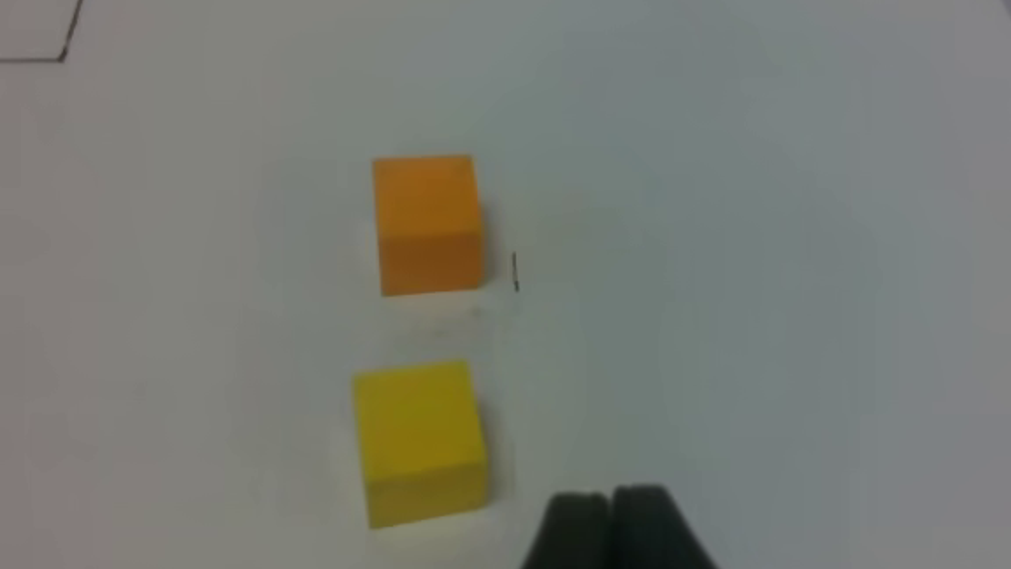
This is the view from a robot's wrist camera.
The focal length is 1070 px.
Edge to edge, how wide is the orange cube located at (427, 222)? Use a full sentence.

Measured across, the orange cube located at (427, 222) comes to 4.1 centimetres.

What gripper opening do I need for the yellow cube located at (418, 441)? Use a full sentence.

Edge to edge, the yellow cube located at (418, 441) spans 4.1 centimetres.

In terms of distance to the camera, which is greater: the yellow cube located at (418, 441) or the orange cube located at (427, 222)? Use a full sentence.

Comparing the orange cube located at (427, 222) and the yellow cube located at (418, 441), the more distant object is the orange cube.

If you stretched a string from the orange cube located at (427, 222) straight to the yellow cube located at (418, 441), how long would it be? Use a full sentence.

Going straight from the orange cube located at (427, 222) to the yellow cube located at (418, 441) covers 9.5 centimetres.

